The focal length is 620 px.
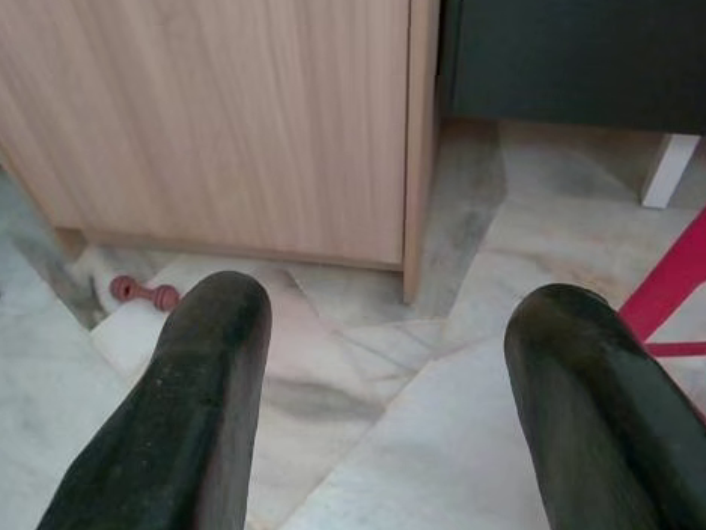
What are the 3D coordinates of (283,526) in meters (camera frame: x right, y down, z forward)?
(-0.083, 0.311, 0.708)

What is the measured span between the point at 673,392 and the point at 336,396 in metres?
0.766

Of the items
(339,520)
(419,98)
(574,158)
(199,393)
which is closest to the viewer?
(199,393)

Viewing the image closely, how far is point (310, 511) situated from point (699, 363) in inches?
21.47

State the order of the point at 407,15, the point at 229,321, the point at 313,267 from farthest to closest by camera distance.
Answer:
the point at 313,267
the point at 407,15
the point at 229,321

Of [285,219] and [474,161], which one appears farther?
[474,161]

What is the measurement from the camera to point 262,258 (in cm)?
97.2

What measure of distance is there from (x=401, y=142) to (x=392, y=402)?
13.59 inches

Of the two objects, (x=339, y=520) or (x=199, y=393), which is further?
(x=339, y=520)

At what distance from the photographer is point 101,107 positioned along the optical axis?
2.337 feet

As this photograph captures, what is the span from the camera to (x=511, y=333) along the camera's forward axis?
4.11 inches

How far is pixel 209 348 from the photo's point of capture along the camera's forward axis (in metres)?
0.077

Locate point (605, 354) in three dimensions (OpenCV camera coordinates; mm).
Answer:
(32, 11, 76)

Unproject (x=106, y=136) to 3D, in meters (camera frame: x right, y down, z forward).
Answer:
(-0.304, -0.158, 0.749)

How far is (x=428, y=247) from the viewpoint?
971 mm

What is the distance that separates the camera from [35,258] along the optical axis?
0.998 m

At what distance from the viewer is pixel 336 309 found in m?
0.907

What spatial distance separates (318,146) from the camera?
2.297ft

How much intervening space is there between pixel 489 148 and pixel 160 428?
1.109 m

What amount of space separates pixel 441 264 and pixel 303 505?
41.9cm

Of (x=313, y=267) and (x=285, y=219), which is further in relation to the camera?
(x=313, y=267)

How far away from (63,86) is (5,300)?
1.381 ft

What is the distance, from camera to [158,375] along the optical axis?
2.77 inches
